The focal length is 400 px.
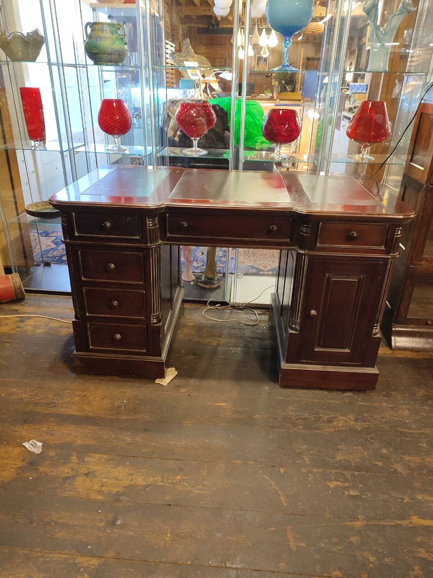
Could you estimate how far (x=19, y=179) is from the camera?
8.79ft

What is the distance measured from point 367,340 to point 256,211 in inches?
30.0

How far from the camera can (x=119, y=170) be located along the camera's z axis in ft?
6.68

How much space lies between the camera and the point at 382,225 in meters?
1.55

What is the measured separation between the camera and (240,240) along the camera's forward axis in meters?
1.66

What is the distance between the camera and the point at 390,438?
1.59m

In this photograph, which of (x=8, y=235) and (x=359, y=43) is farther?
(x=8, y=235)

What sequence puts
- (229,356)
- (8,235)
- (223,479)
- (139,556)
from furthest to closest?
(8,235), (229,356), (223,479), (139,556)

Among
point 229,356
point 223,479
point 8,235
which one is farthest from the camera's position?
point 8,235

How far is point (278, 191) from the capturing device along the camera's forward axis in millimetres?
1767

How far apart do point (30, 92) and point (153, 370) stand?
5.35 ft

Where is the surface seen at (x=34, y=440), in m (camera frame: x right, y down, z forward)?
(-0.70, 0.59, 1.54)

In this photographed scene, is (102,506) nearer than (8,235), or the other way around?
(102,506)

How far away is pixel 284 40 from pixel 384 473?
77.0 inches

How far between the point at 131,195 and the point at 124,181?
230 millimetres

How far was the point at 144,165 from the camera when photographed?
7.18 ft

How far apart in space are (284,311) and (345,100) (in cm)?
115

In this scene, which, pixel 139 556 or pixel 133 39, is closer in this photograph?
pixel 139 556

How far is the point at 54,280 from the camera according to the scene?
8.92 feet

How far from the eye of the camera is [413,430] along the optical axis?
163 centimetres

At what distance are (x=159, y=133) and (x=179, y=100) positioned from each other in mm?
211

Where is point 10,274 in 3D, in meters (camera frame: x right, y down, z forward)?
(-1.30, -0.09, 2.51)

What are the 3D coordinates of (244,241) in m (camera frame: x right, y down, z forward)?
(0.12, -0.20, 1.66)
